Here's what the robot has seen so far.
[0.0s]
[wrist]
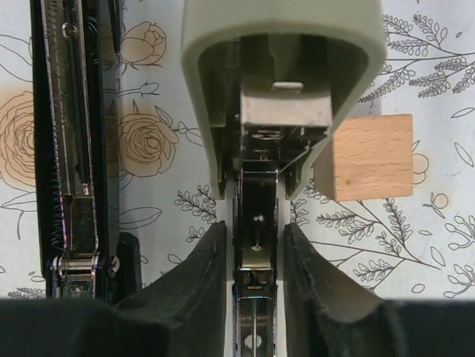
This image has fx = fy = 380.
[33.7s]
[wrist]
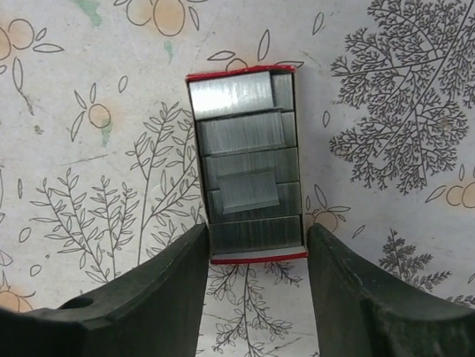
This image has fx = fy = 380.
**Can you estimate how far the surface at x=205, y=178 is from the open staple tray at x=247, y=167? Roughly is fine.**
15 millimetres

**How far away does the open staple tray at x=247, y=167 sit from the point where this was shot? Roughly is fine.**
133 millimetres

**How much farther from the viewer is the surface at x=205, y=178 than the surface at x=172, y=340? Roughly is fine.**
46 millimetres

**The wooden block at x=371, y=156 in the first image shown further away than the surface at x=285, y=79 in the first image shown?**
yep

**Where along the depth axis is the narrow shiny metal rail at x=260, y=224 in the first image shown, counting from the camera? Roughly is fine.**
125 millimetres

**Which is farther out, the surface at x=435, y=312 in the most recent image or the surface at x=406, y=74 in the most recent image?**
the surface at x=406, y=74 in the most recent image

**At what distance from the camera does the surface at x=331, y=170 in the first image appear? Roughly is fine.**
136 millimetres

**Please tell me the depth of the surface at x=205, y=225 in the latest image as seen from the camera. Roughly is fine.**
141 millimetres

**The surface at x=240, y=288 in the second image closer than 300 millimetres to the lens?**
yep

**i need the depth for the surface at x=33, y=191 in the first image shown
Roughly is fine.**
160 millimetres

